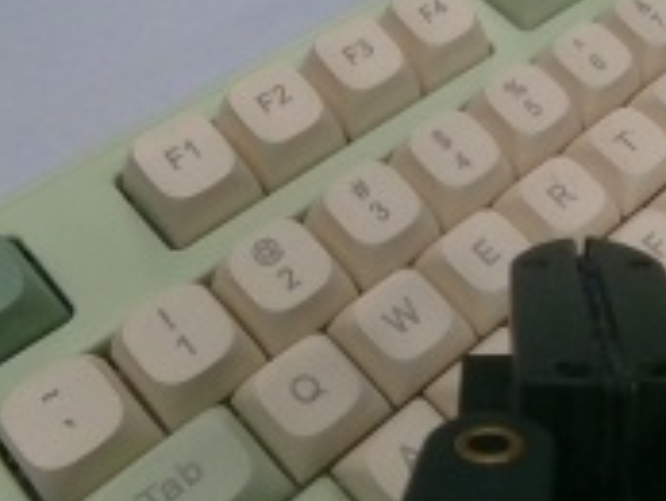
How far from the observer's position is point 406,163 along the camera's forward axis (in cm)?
15.1

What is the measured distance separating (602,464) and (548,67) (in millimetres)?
110

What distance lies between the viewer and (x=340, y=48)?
0.528 feet

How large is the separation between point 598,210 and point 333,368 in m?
0.056

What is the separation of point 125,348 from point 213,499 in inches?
1.07

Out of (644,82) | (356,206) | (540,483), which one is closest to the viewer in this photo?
(540,483)

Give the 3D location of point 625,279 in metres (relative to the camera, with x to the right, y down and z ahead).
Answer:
(0.030, 0.003, 0.083)

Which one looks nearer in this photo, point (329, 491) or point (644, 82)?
point (329, 491)

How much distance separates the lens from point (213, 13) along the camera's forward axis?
22.8 centimetres

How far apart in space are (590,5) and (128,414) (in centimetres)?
12.6

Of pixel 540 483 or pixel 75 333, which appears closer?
pixel 540 483

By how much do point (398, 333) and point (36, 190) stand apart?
0.069 m

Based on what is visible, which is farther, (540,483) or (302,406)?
(302,406)

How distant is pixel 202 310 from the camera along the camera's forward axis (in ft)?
0.444

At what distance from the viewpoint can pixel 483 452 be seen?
67 mm

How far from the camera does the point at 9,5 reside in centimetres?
23.5

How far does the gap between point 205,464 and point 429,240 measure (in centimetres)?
5.3

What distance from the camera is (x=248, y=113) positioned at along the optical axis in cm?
15.3

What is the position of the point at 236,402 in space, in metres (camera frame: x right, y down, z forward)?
(-0.014, 0.023, 0.133)

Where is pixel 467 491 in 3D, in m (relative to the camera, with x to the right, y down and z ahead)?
(0.010, 0.018, 0.062)

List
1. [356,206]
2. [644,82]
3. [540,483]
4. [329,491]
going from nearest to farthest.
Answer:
[540,483] < [329,491] < [356,206] < [644,82]

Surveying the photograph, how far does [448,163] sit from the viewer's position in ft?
0.488

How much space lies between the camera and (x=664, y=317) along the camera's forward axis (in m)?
0.077
